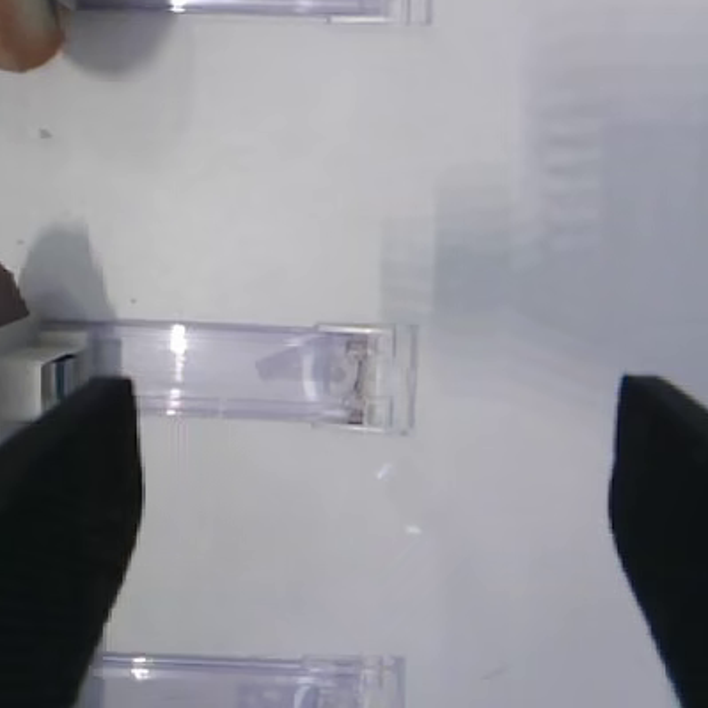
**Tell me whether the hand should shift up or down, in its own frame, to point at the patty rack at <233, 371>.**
Go down.

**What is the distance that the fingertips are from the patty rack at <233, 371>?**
20.8 centimeters away.

